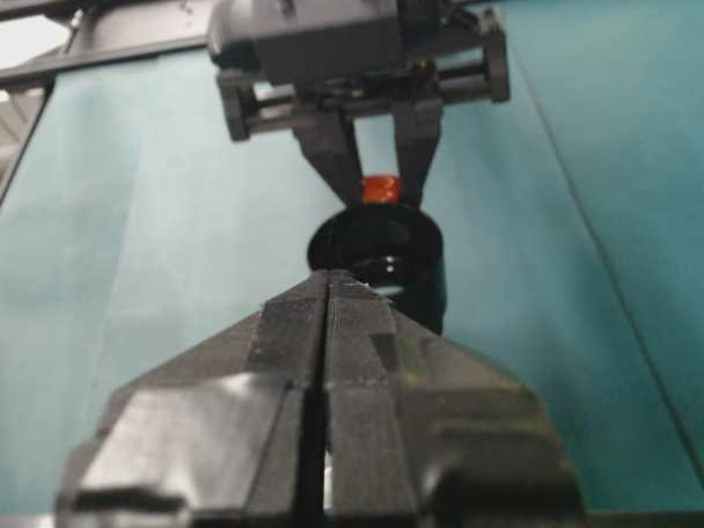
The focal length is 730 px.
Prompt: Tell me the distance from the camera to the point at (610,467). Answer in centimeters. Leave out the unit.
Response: 36.6

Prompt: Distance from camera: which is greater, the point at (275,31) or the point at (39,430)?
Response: point at (39,430)

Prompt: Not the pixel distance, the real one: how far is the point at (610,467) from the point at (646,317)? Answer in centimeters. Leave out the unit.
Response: 10.9

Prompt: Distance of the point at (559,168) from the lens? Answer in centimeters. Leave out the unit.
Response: 55.1

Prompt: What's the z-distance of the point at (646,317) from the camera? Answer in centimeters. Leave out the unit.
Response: 43.4

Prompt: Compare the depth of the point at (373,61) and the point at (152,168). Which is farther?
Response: point at (152,168)

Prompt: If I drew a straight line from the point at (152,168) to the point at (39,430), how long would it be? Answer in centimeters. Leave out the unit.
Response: 27.0

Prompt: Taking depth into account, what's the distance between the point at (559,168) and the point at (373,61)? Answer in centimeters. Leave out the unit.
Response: 29.4

